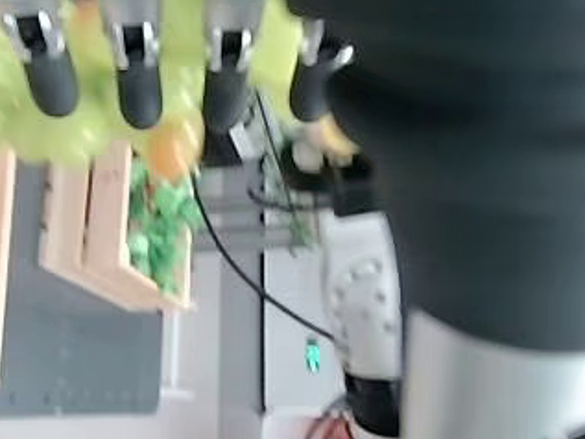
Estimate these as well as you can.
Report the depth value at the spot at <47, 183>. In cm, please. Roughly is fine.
68 centimetres
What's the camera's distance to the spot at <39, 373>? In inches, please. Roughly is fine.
24 inches
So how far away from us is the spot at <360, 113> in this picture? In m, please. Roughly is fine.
0.07 metres
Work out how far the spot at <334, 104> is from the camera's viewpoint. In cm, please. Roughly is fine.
7 centimetres
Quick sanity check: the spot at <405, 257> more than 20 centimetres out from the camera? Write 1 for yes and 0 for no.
0
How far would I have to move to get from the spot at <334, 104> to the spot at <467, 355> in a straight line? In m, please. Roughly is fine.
0.04 metres
